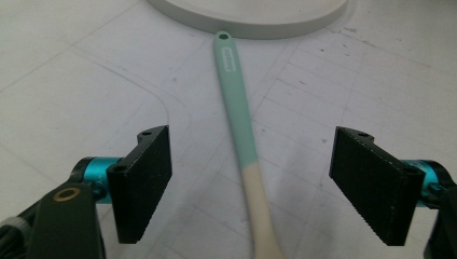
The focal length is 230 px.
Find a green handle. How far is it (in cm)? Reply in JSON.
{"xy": [227, 60], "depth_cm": 15.1}
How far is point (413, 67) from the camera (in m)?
0.174
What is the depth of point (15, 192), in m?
0.104
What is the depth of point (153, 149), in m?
0.080
